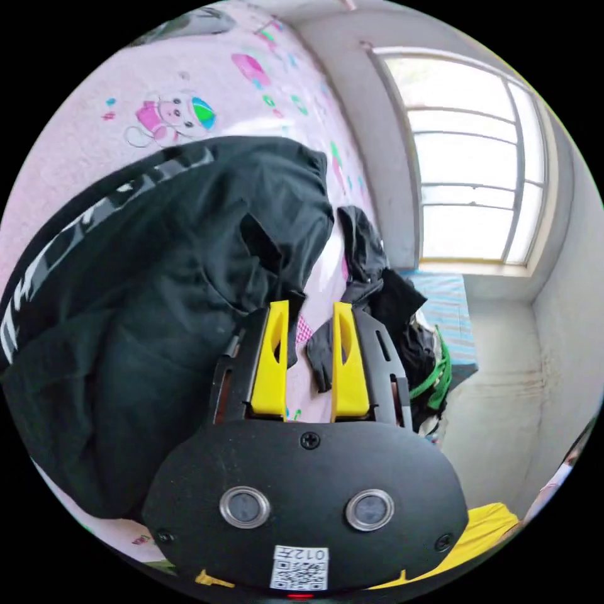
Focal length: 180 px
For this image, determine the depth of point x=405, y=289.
~44.7 cm
